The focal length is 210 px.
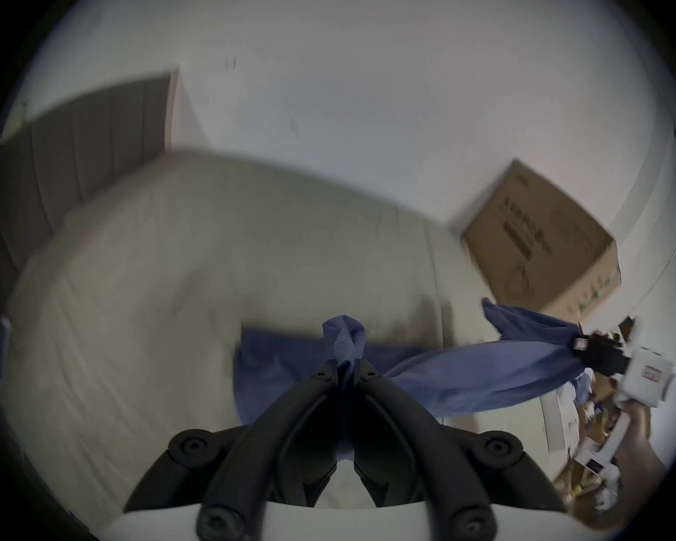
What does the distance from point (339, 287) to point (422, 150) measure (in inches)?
26.74

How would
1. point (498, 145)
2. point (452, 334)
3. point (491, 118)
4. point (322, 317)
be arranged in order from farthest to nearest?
point (498, 145) > point (491, 118) > point (452, 334) > point (322, 317)

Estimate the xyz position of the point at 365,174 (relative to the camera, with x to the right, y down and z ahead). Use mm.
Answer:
(109, -396, 814)

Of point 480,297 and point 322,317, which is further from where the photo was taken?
point 480,297

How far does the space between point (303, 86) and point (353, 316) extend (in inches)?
30.64

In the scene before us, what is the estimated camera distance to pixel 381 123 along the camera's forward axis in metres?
0.654

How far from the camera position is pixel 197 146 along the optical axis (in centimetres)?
69.2

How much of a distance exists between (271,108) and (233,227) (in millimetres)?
547

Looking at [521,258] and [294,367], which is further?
[521,258]

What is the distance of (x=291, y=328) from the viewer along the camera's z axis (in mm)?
322

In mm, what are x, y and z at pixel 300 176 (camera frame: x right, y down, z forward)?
(-139, -342, 719)

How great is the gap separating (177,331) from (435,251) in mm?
730

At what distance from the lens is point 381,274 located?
0.487 m

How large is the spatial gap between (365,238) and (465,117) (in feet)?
2.158

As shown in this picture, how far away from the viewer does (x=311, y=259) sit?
1.452 ft

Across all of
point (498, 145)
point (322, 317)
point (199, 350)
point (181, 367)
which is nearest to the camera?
point (181, 367)

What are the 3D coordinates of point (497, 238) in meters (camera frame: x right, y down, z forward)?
(0.687, -0.141, 0.736)

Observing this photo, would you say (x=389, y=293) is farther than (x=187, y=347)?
Yes

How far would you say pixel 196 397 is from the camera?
0.658ft

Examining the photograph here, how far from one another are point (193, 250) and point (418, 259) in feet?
1.867

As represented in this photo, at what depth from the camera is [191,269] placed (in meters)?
0.323

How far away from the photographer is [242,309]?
0.313 m

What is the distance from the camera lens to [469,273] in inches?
26.26
